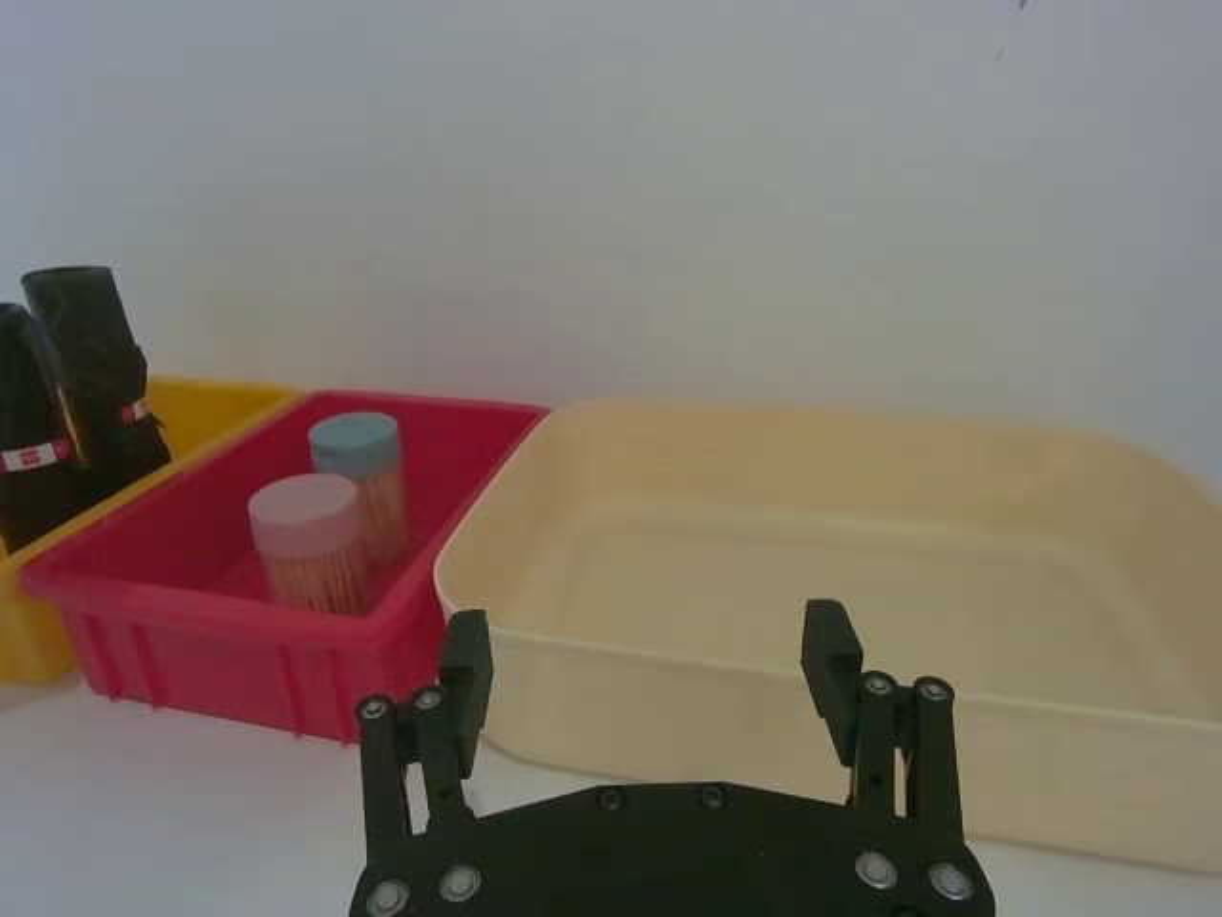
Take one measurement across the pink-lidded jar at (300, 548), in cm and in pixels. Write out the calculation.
Physical size ≈ 4.6 cm
Opposite edges: (260, 554), (362, 540)
Size in pixels = √((362 - 260)² + (554 - 540)²) = 103 px
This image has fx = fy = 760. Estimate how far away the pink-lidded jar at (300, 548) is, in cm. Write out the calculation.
Depth = focal length · physical size / size in pixels = 760 · 4.6 / 103 = 33.9 cm
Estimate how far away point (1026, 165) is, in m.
0.452
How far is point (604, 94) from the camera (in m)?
0.477
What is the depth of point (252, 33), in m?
0.502
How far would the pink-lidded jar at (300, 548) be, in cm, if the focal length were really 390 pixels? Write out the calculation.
Depth = focal length · physical size / size in pixels = 390 · 4.6 / 103 = 17.4 cm
